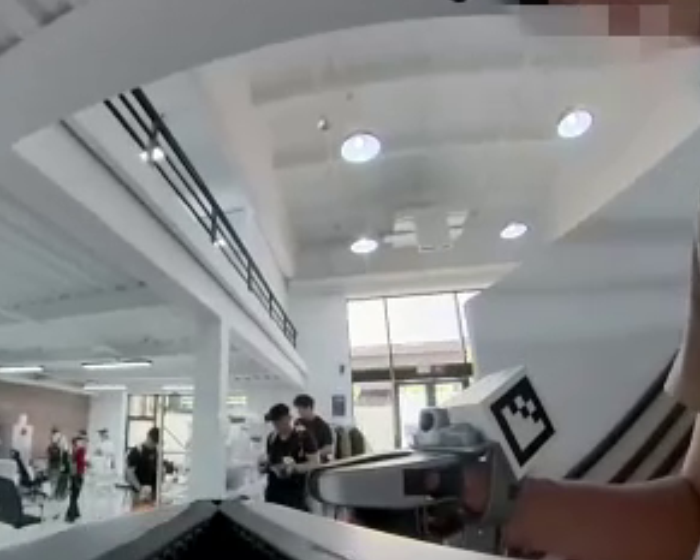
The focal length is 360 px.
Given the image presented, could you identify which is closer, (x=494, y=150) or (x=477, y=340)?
(x=477, y=340)

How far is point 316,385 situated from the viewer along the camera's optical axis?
784.2cm

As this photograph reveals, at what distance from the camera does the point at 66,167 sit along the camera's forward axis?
1.24 meters

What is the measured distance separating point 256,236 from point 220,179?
1.40m

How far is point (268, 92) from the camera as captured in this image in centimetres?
480.1

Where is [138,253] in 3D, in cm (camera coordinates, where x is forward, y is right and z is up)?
(183.1, -117.9, 17.9)

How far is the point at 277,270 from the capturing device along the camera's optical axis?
7847mm

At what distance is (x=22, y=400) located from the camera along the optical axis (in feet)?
13.23

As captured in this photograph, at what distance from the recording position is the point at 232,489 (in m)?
3.19

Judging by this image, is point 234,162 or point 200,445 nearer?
point 200,445

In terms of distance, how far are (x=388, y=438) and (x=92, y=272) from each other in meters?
6.80

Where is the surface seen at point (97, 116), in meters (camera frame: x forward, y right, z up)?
(1.354, -1.096, 0.817)

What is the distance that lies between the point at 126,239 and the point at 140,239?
15.1 centimetres

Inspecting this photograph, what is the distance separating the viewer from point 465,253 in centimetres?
836.2

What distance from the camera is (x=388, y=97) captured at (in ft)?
17.18

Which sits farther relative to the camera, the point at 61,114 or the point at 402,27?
the point at 402,27

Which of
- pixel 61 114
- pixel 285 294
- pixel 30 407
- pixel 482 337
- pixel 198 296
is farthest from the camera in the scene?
pixel 285 294

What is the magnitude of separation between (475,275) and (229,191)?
5.47 meters

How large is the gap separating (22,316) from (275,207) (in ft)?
16.31

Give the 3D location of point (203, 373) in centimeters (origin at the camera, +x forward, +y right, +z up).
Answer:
(283.6, -120.9, -80.1)

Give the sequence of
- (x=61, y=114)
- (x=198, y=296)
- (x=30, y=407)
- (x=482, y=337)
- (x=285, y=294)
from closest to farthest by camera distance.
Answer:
(x=61, y=114), (x=482, y=337), (x=198, y=296), (x=30, y=407), (x=285, y=294)

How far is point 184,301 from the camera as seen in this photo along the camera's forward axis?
259.5 centimetres

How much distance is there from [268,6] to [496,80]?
525.6cm
